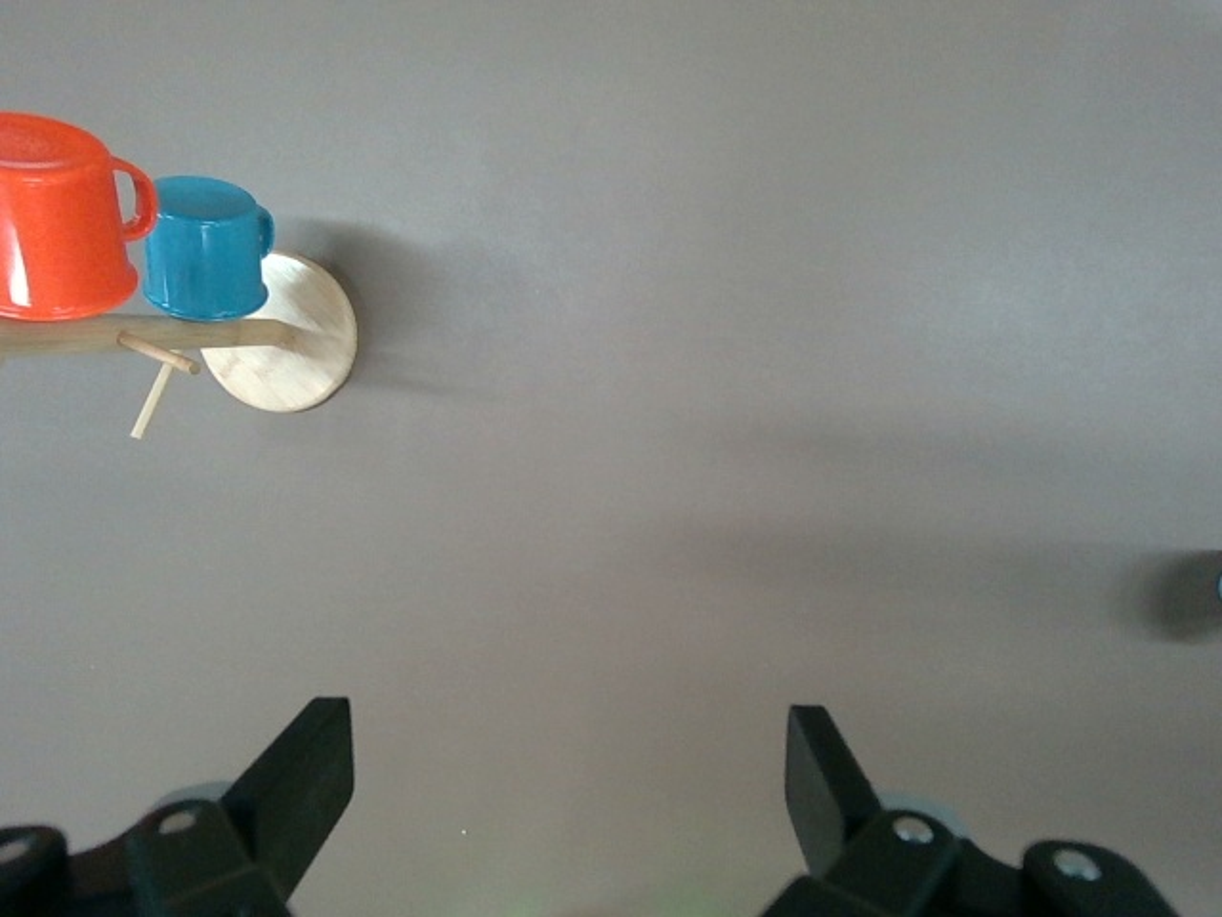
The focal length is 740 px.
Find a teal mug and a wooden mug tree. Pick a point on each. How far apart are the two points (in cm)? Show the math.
Teal mug: at (205, 251), depth ~ 45.2 cm
Wooden mug tree: at (287, 342), depth ~ 60.6 cm
Offset across the image ~ 3.6 cm
Depth offset = 60.6 - 45.2 = 15.4 cm
Total distance = sqrt(offset across the image**2 + depth offset**2) = sqrt(3.6**2 + 15.4**2) = 15.8 cm
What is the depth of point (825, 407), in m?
0.61
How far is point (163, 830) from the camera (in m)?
0.10
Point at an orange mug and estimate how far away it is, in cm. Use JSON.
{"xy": [58, 216], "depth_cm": 32.4}
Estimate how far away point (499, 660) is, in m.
0.67
